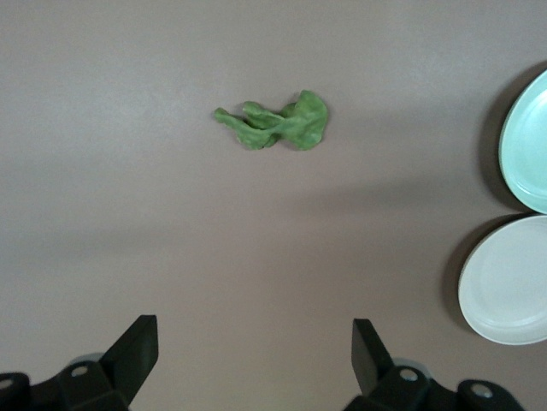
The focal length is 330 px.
> In the left-right direction, how far is the mint-green plate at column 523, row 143 from the fingers?
0.325 m right, roughly.
> How far ahead, along the approach direction, is the mint-green plate from the gripper fingers?
Roughly 0.266 m.
> How far should the fingers shift up or down, in the wrist frame, to be in line with the mint-green plate?
Nudge it 0.123 m up.
